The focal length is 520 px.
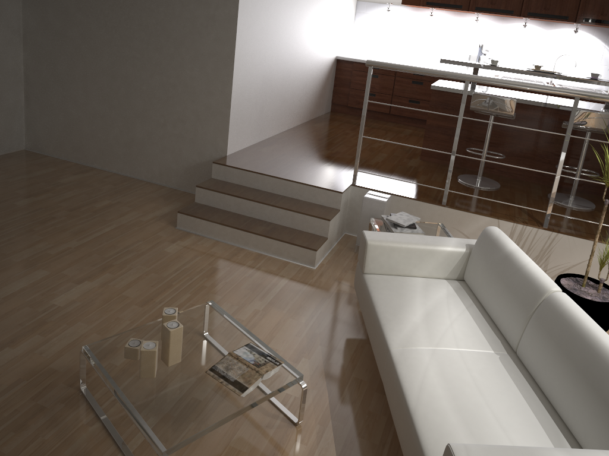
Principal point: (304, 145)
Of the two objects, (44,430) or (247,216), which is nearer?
(44,430)

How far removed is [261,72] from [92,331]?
2.96 meters

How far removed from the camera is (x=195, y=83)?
477cm

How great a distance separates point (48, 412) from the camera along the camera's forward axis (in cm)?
228

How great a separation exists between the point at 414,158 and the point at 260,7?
220cm

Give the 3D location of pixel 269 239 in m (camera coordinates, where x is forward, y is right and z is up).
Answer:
(3.93, -0.27, -0.72)

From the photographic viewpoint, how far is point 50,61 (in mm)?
5357

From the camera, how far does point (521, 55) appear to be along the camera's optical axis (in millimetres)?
7020

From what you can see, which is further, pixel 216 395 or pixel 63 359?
pixel 63 359

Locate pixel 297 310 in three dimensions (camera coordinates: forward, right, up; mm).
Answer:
(3276, -43, -1046)

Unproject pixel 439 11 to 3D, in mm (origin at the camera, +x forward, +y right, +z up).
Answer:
(7292, 1894, 1869)

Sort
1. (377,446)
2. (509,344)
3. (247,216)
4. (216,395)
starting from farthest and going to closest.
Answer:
1. (247,216)
2. (509,344)
3. (377,446)
4. (216,395)

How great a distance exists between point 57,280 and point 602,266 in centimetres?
342

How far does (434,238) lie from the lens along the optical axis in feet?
10.4

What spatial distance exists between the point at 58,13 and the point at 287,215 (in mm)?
3169

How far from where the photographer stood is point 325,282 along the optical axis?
144 inches

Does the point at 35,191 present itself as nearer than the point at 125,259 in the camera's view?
No

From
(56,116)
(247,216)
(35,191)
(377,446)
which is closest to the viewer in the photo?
(377,446)

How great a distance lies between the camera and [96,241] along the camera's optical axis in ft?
12.6

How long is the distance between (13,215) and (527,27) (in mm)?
6342

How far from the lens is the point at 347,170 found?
15.7ft

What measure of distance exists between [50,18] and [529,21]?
579cm

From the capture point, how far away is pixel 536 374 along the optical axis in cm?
224
